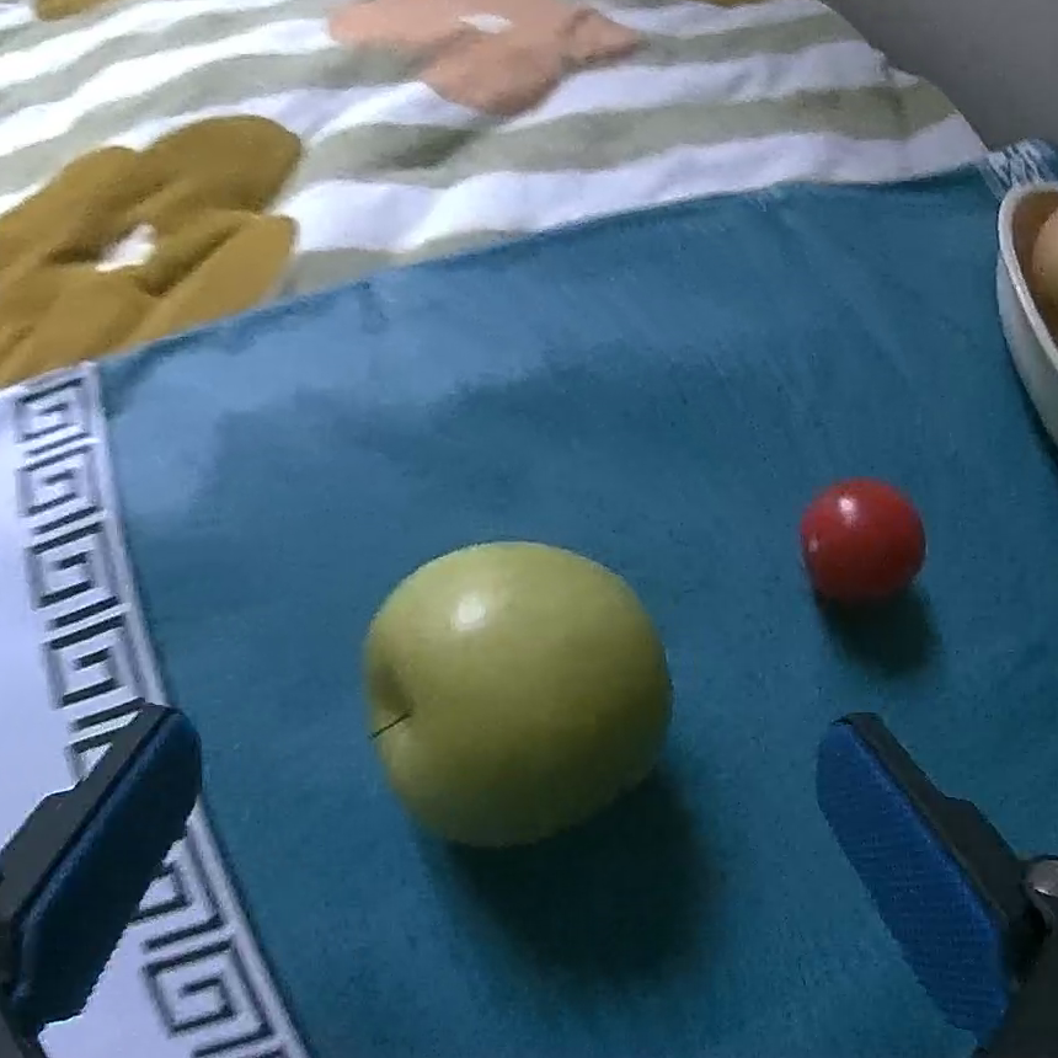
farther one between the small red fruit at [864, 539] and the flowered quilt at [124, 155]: The flowered quilt
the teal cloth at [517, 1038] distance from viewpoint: 12.3 cm
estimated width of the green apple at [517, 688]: 5.1 cm
